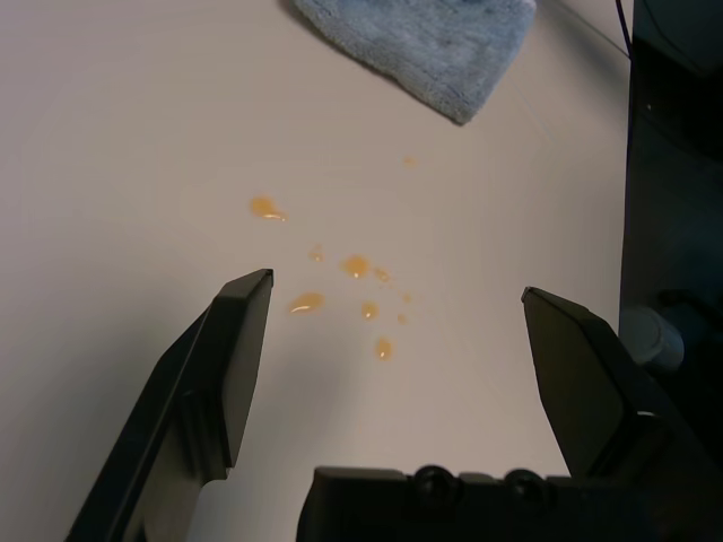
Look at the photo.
[request] Which of the droplets at <356, 265> and the rag at <435, 51> is at the greater distance from the camera?
[reply] the rag
[request] Is it the point at <318, 210> or the point at <118, 399> that's farther from the camera?
[reply] the point at <318, 210>
[request] Please estimate how far the droplets at <356, 265> lies from the point at <118, 399>. In millimetres, please.
[reply] 128mm
[request] Compute the depth of the point at <322, 124> in camera coordinates. In millimetres, please.
[reply] 271mm
[request] Okay, the point at <190, 276> versus the point at <456, 176>: which one's closer to the camera?
[reply] the point at <190, 276>
[request] Relative to the camera, is the point at <514, 117> farther off than the point at <223, 449>?
[reply] yes
